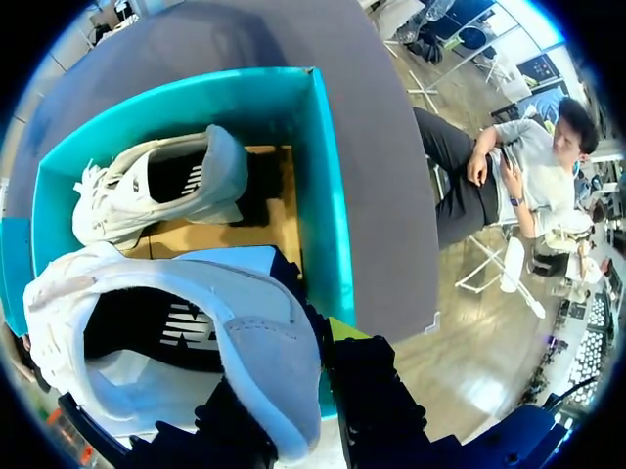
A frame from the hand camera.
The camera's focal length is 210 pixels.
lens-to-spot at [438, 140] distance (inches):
23.9
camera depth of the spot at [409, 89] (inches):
48.1
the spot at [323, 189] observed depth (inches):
5.7
